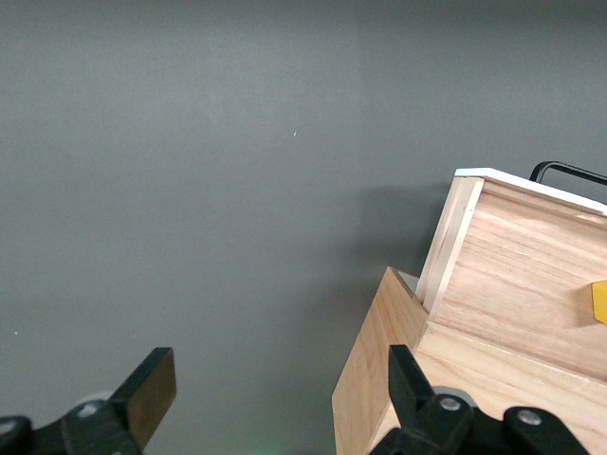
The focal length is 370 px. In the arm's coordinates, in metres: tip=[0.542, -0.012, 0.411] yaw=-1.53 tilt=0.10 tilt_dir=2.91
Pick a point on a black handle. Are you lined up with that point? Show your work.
Black handle: at (541, 170)
Going straight down, the gripper lands at: (306, 221)
Error right in the picture ≈ 0.278 m
Error up in the picture ≈ 0.078 m
Picture right, in the arm's axes = (cos(yaw), sin(yaw)) = (cos(-1.53), sin(-1.53)) = (0.041, -0.999)
Picture up, in the arm's axes = (-sin(yaw), cos(yaw)) = (0.999, 0.041)
Move = error right × picture right + error up × picture up = 0.278 × (0.041, -0.999) + 0.078 × (0.999, 0.041) = (0.089, -0.275) m
Target = tip + move = (0.542, -0.012) + (0.089, -0.275) = (0.631, -0.287) m
Length of the move = √(0.089² + (-0.275)²) = 0.289 m
Lined up (within 0.02 m)? 0.289 ≥ 0.02, so no
